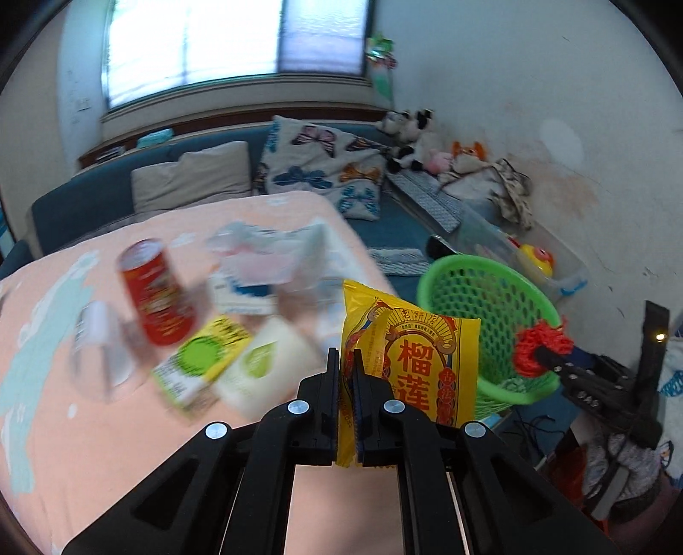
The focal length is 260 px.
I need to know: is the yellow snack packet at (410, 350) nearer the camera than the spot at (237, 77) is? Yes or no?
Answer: yes
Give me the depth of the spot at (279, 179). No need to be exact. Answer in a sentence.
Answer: The z-distance from the camera to the spot at (279, 179) is 106 centimetres.
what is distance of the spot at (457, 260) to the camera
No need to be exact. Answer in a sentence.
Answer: The spot at (457, 260) is at a depth of 41 centimetres.
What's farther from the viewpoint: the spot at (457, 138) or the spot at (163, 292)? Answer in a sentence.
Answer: Out of the spot at (457, 138) and the spot at (163, 292), the one further from the camera is the spot at (457, 138).
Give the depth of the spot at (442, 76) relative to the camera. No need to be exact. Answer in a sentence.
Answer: From where the picture was taken, the spot at (442, 76) is about 94 centimetres away.
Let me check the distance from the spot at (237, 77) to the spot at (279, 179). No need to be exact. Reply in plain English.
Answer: Straight-line distance, the spot at (237, 77) to the spot at (279, 179): 115 centimetres.
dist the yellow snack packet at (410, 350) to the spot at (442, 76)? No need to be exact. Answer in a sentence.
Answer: Going straight from the yellow snack packet at (410, 350) to the spot at (442, 76) covers 148 centimetres.
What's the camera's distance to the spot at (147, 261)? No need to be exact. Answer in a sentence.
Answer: Measured from the camera, the spot at (147, 261) is 20 centimetres away.
